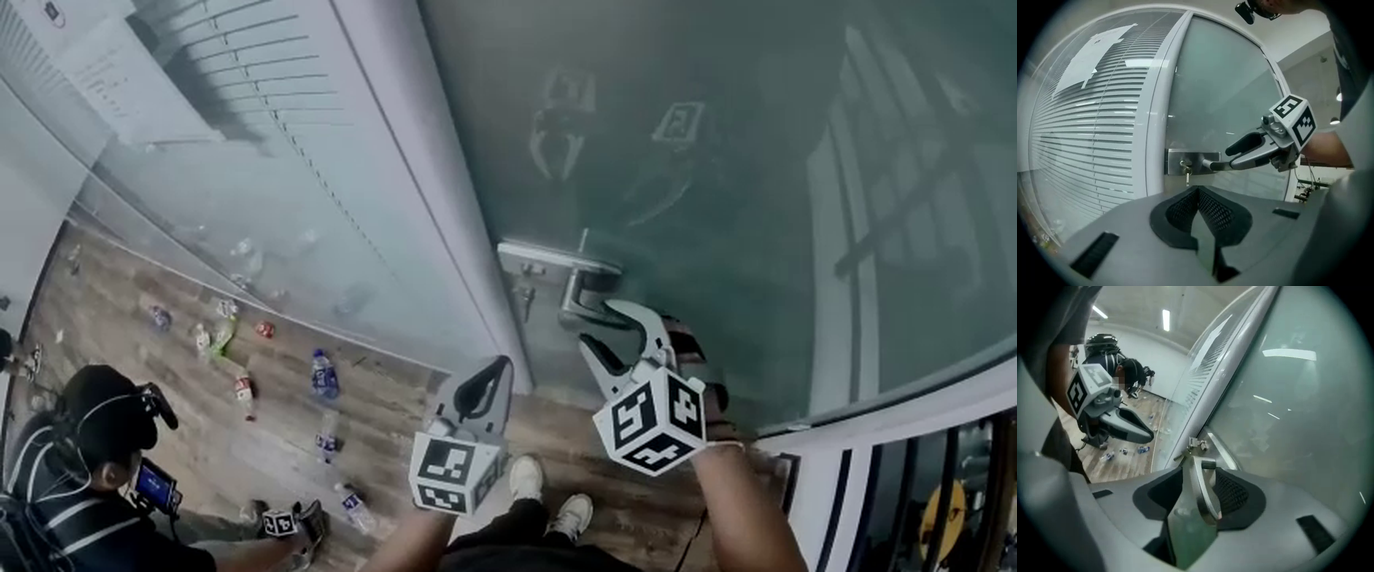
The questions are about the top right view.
the point at (1255,161) camera distance:
5.7 inches
sensor-to-point at (1267,159) distance:
5.5 inches
the point at (1245,141) camera depth:
8.0 inches
